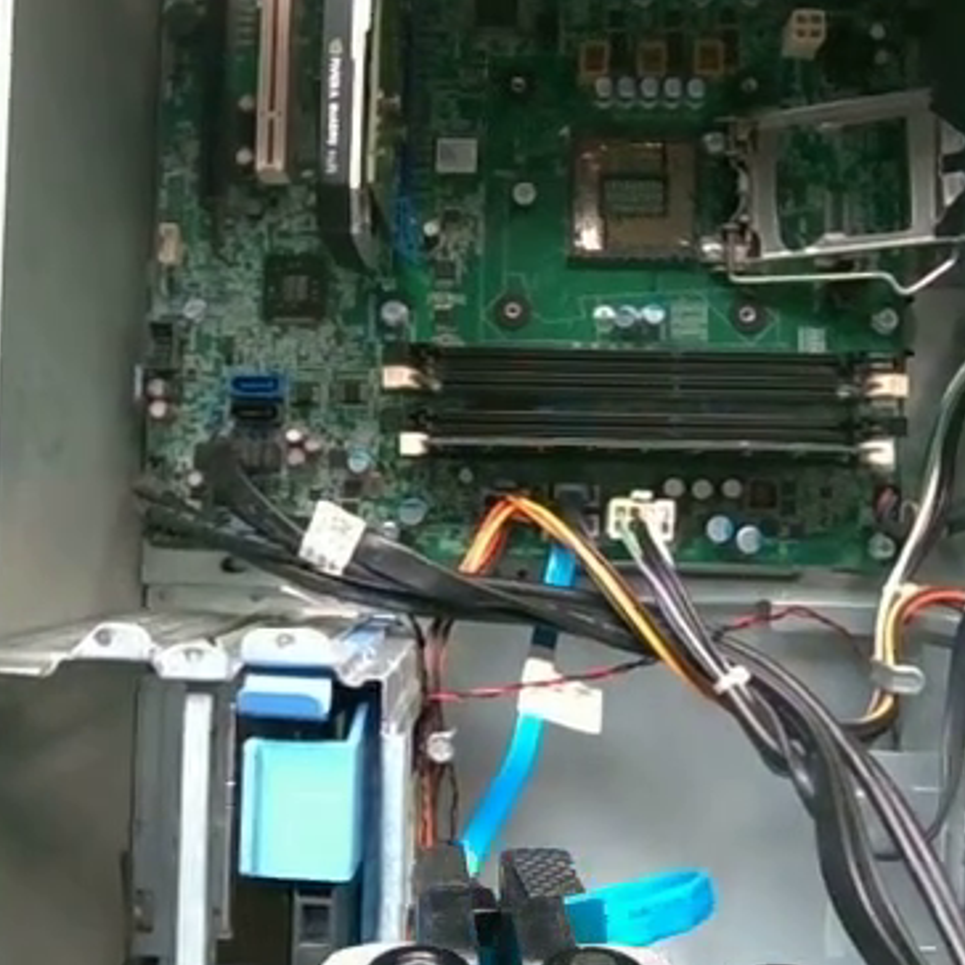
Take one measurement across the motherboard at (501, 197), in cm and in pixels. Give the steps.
True size ~ 24.5 cm
Opposite edges: (159, 185), (941, 213)
Size in pixels = sqrt((941 - 159)**2 + (213 - 185)**2) = 783 px
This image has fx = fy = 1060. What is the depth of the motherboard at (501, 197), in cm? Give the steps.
Distance from the camera = focal length * true size / size in pixels = 1060 * 24.5 / 783 = 33.2 cm
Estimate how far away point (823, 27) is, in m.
0.33
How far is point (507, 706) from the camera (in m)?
0.35
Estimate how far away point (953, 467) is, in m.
0.33
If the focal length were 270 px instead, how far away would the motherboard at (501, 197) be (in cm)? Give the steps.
Distance from the camera = focal length * true size / size in pixels = 270 * 24.5 / 783 = 8.4 cm
